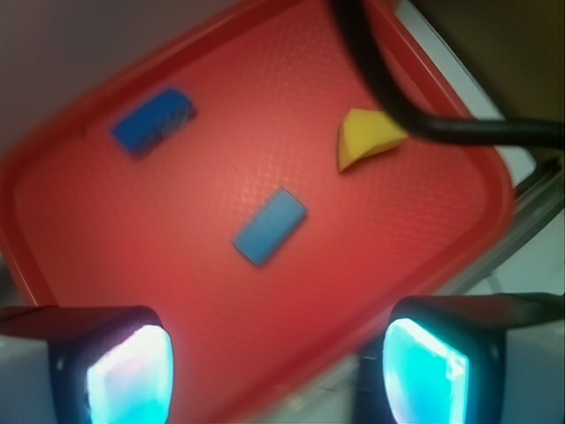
the blue block at pixel (x=268, y=227) depth value ... 235 mm
the surface at (x=255, y=24) depth value ... 274 mm
est. distance the surface at (x=255, y=24) to the blue block at pixel (x=268, y=227) ... 200 mm
lens-to-surface at (x=34, y=252) distance ... 252 mm
